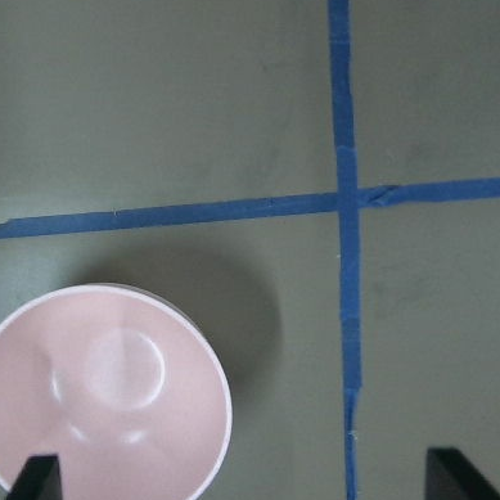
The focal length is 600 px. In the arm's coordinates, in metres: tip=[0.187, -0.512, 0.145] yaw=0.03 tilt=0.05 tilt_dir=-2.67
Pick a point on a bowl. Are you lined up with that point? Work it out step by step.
Bowl: at (97, 375)
Spot straight below the gripper: (233, 324)
Error right in the picture ≈ -0.073 m
Error up in the picture ≈ -0.026 m
Picture right, in the arm's axes = (cos(yaw), sin(yaw)) = (cos(0.03), sin(0.03)) = (1.000, 0.030)
Picture up, in the arm's axes = (-sin(yaw), cos(yaw)) = (-0.030, 1.000)
Move = error right × picture right + error up × picture up = -0.073 × (1.000, 0.030) + (-0.026) × (-0.030, 1.000) = (-0.072, -0.028) m
Target = tip + move = (0.187, -0.512) + (-0.072, -0.028) = (0.115, -0.540) m
Distance to move = √((-0.072)² + (-0.028)²) = 0.077 m
Lined up (within 0.02 m)? 0.077 ≥ 0.02, so no
